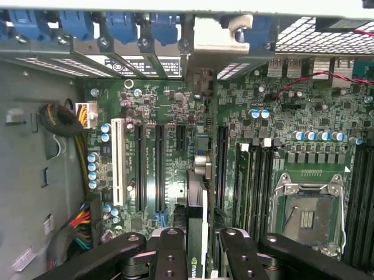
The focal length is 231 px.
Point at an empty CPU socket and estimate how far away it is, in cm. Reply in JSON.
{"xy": [306, 212], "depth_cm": 24.3}
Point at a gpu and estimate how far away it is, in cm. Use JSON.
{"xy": [197, 198], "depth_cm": 13.5}
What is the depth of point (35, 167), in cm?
16.4
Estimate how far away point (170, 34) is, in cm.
10.4
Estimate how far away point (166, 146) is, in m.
0.232
